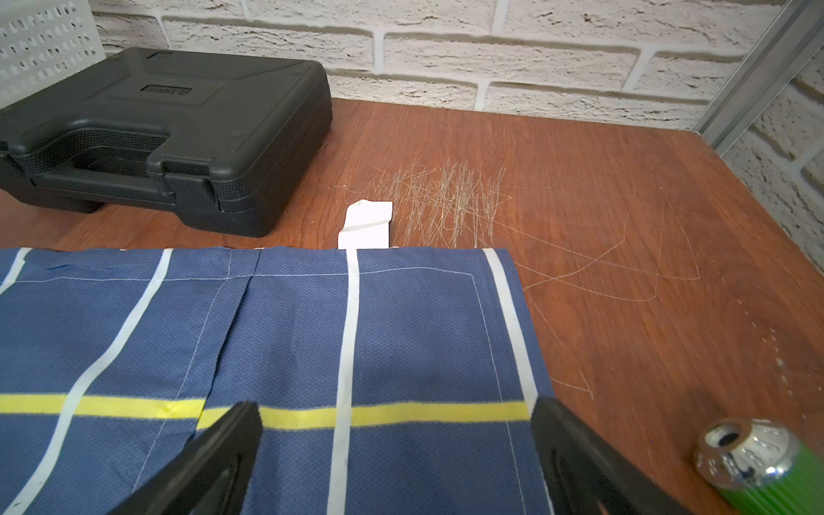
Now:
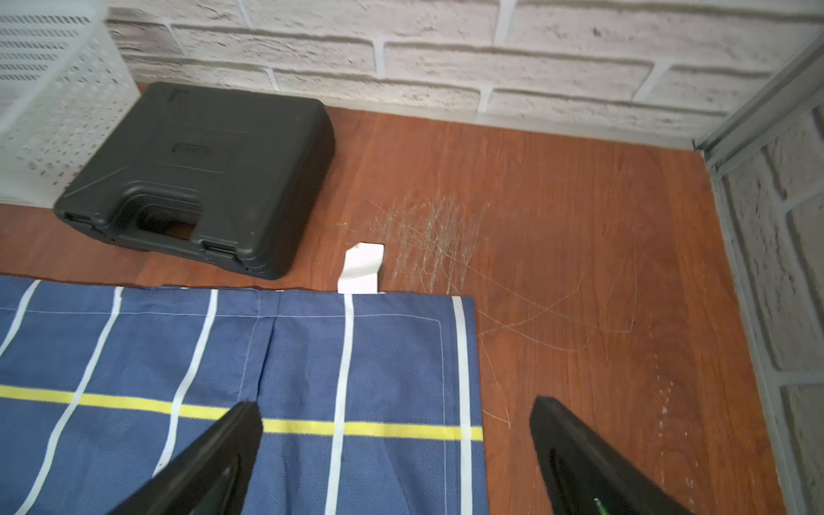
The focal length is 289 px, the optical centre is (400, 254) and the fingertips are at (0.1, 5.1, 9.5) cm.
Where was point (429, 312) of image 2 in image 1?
[458, 266]
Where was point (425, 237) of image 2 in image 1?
[439, 196]
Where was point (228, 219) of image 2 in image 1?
[203, 139]
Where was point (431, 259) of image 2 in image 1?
[450, 216]
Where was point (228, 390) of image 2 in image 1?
[168, 373]
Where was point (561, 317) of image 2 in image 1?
[616, 267]
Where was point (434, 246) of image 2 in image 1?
[451, 204]
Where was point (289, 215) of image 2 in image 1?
[282, 153]
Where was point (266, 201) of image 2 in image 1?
[255, 127]
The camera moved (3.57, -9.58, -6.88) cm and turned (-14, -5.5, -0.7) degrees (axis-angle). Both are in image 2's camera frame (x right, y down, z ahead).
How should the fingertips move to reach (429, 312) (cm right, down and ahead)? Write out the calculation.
Same point in image 1: (458, 266)
Lens distortion: small
Without the rotation = (458, 266) rotated by (14, 5.5, 0.7) degrees = (489, 195)
Disparity in y = 195 - 312 = -117 px
Pixels from centre = 195 - 254 = -59 px
Depth = (focal length · move down - pixels from centre · move ahead) / disparity = (289 · (-9.58) - (-59) · (-6.88)) / (-117) = (-2768.62 - 405.92) / (-117) = -3174.54 / (-117) = 27.1 cm
Right of the camera ≈ 2.7 cm
Down from the camera ≈ 5.1 cm
Offset = (right, down, depth) - fingertips = (2.7, 5.1, 27.1) - (0.1, 5.1, 9.5) = (2.6, 0.0, 17.6) cm
Is that point where the fingertips would close? no
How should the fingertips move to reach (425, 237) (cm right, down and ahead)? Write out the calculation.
Same point in image 1: (439, 196)
Lens distortion: small
Without the rotation = (439, 196) rotated by (14, 5.5, 0.7) degrees = (474, 116)
Disparity in y = 116 - 237 = -121 px
Pixels from centre = 116 - 254 = -138 px
Depth = (focal length · move down - pixels from centre · move ahead) / disparity = (289 · (-9.58) - (-138) · (-6.88)) / (-121) = (-2768.62 - 949.44) / (-121) = -3718.06 / (-121) = 30.7 cm
Right of the camera ≈ 2.6 cm
Down from the camera ≈ -1.6 cm
Offset = (right, down, depth) - fingertips = (2.6, -1.6, 30.7) - (0.1, 5.1, 9.5) = (2.5, -6.7, 21.2) cm
Is that point where the fingertips would close? no
